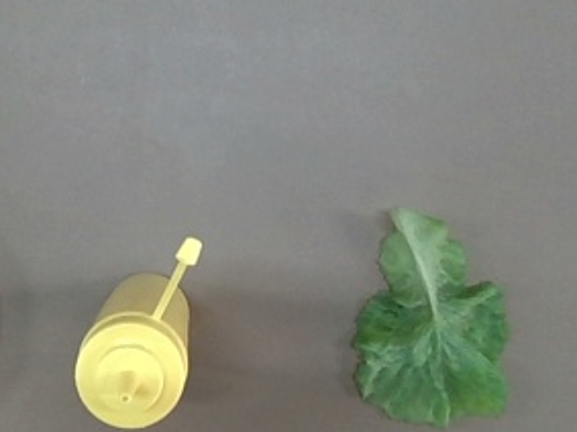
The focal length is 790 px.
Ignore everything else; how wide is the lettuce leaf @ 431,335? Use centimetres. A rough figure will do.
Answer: about 11 centimetres
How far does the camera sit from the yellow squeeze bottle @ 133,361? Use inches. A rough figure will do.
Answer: about 17 inches
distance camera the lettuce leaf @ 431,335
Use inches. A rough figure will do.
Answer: about 23 inches
